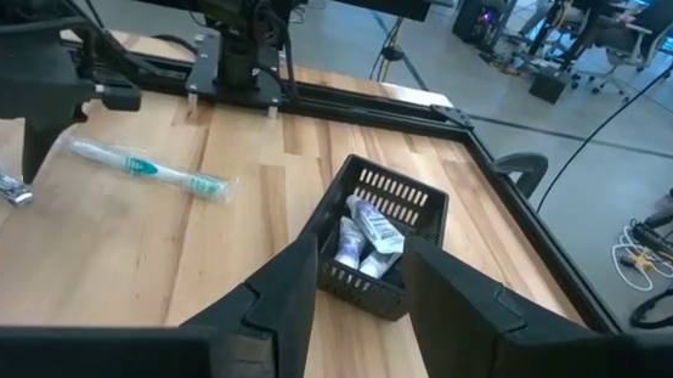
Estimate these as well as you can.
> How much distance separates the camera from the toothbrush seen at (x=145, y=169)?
Close to 39.0 centimeters.
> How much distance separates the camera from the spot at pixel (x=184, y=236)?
Close to 34.5 centimeters.
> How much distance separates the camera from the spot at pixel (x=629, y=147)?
Close to 336.4 centimeters.
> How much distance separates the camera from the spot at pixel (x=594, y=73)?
Close to 419.0 centimeters.
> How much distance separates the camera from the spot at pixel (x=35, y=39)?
Close to 25.2 centimeters.
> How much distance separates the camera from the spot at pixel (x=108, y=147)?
Close to 40.5 centimeters.
